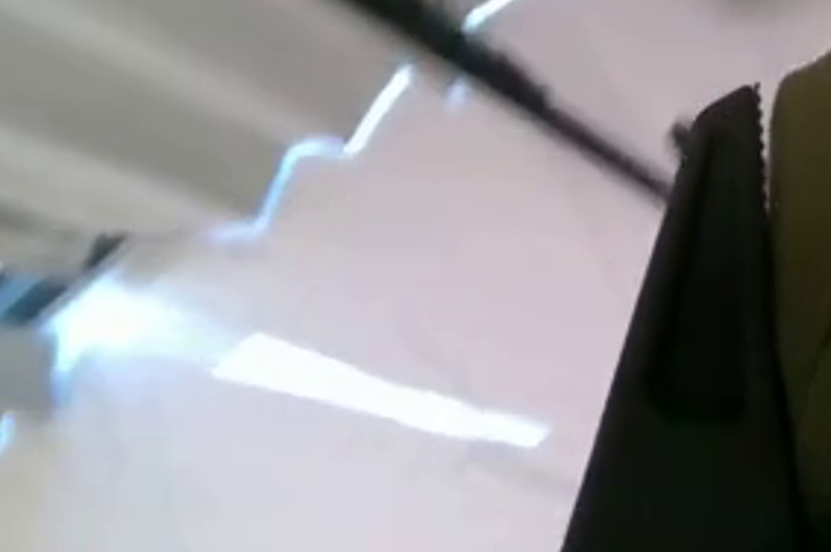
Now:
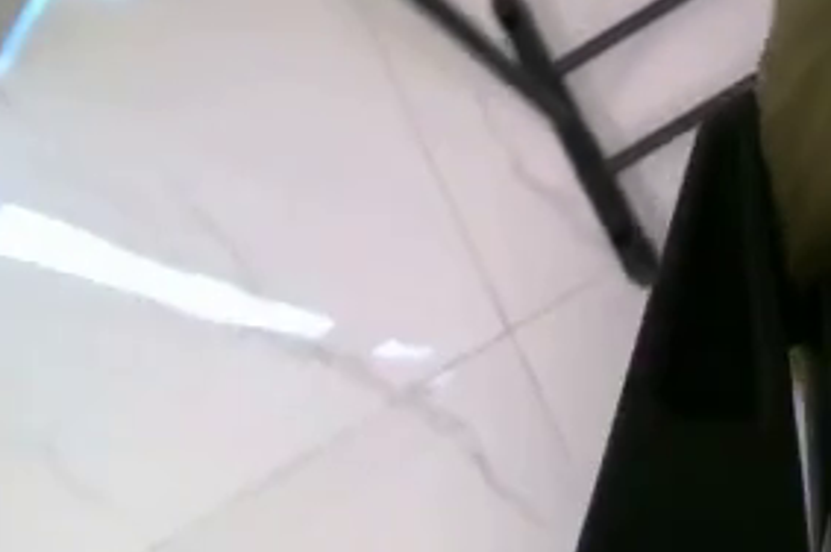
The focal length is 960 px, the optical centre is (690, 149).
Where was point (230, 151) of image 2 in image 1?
[450, 289]
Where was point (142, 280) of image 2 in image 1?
[383, 412]
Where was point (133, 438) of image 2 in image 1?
out of view
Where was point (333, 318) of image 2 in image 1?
[549, 442]
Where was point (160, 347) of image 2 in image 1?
[401, 474]
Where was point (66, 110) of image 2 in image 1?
[313, 261]
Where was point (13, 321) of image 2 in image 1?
[280, 453]
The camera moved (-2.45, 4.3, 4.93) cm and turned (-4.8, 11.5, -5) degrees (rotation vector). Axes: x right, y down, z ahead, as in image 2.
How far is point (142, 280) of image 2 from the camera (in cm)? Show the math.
Same point in image 1: (383, 412)
Lens distortion: small
Without the rotation = (383, 412) rotated by (4.8, -11.5, 5) degrees = (141, 309)
Disparity in y = 309 - 280 = 29 px
Pixels from centre = 309 - 149 = 160 px
Depth = (focal length * move down - pixels from centre * move ahead) / disparity = (960 * 4.3 - 160 * 4.93) / 29 = (4128 - 788.8) / 29 = 3339.2 / 29 = 115.1 cm
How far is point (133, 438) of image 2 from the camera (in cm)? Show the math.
Same point in image 1: out of view, so can't triangulate
Estimated depth ≈ 109.6 cm
